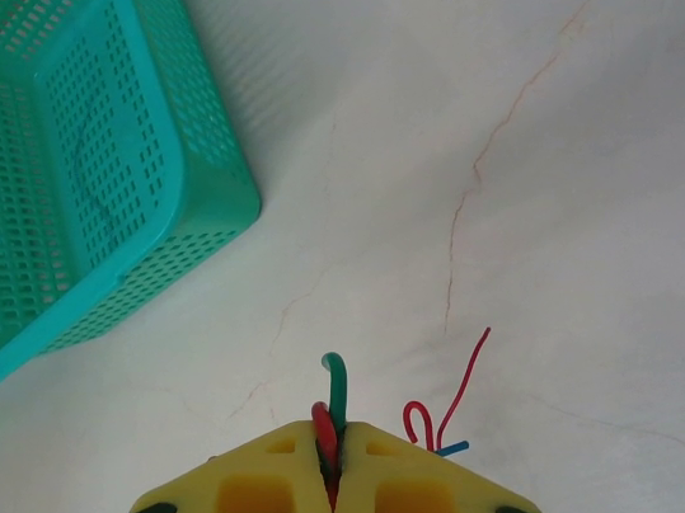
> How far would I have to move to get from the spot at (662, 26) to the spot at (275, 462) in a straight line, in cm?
Approx. 24.7cm.
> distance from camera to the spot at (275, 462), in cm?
Approx. 7.4cm.
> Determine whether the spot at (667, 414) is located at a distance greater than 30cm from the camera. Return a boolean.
False
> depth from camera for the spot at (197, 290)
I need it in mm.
Approx. 348mm.
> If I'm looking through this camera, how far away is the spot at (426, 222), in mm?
Approx. 267mm.
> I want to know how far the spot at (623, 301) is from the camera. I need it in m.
Approx. 0.218m.
